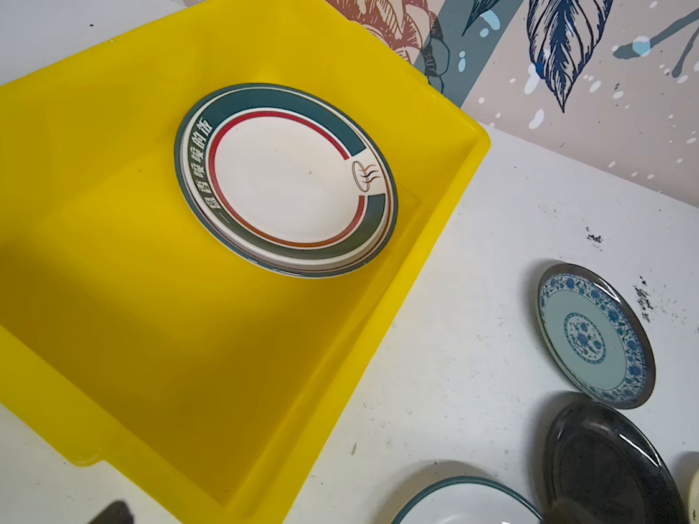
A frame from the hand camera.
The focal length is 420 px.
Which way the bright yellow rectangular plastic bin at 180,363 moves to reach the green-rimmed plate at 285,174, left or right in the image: right.
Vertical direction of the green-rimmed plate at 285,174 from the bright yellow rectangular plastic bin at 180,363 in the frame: up
